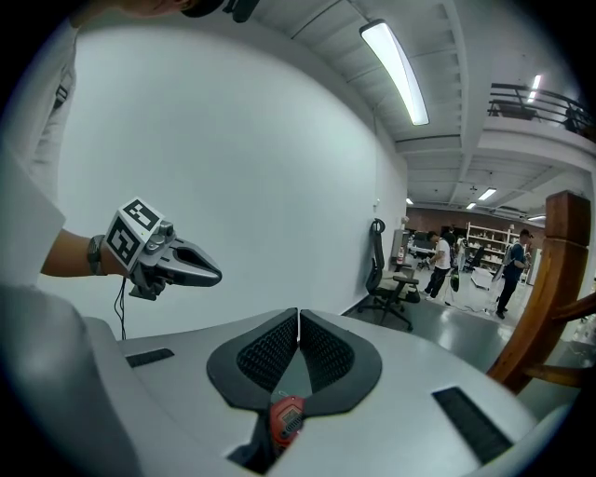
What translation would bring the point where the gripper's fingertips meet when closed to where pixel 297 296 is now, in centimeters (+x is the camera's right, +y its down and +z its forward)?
(-1.0, 34.4, 83.5)

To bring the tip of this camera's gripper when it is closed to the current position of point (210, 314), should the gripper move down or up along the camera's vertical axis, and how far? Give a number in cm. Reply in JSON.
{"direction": "down", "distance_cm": 31.8}

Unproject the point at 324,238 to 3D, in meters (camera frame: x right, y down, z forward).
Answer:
(0.178, -0.013, 1.006)

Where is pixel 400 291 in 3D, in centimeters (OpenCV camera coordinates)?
(94.1, 47.9, 110.6)

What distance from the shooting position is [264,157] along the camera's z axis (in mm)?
628

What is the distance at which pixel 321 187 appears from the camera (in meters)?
0.903

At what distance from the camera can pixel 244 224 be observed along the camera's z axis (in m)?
0.630

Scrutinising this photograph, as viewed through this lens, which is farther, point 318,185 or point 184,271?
point 318,185

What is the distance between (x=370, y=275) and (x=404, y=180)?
2268mm

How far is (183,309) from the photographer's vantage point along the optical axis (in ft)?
1.615

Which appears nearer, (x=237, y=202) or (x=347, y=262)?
(x=237, y=202)

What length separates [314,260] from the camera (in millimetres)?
979

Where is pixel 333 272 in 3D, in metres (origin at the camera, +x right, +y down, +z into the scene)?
(0.289, 0.279, 1.164)

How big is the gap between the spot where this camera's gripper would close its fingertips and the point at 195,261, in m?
0.210

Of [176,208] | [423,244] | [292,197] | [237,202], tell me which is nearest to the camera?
[176,208]

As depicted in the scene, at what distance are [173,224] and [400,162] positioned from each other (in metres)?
3.213

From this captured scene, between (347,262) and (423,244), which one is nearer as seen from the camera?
(347,262)

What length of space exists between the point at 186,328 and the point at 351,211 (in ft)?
4.542

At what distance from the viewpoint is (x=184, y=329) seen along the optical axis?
0.498m

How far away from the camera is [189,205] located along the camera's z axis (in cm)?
46.5

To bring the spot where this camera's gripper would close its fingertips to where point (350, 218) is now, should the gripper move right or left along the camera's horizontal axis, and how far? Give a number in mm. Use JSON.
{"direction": "right", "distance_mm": 450}

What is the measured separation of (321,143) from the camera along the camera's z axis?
0.841 metres

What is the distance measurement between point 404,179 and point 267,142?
2.982 metres

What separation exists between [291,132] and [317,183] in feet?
1.127

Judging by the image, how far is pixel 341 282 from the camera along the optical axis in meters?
1.278

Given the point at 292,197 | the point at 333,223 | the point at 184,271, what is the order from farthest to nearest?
1. the point at 333,223
2. the point at 292,197
3. the point at 184,271

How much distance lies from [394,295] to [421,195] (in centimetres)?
486.6
